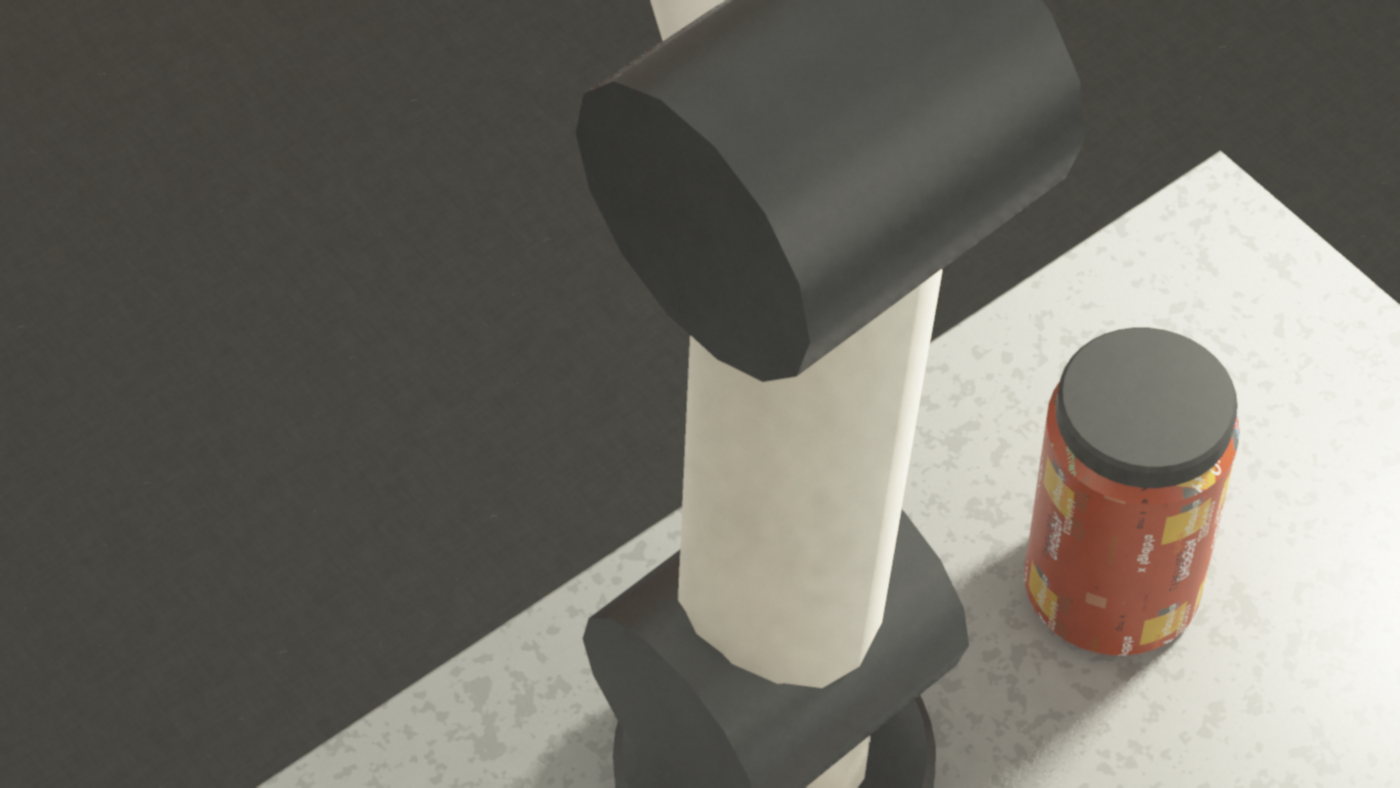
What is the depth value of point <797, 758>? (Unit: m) 1.12 m
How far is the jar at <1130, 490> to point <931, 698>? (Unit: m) 0.15 m
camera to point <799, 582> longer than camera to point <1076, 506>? no
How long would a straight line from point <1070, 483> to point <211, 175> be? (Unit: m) 1.49 m
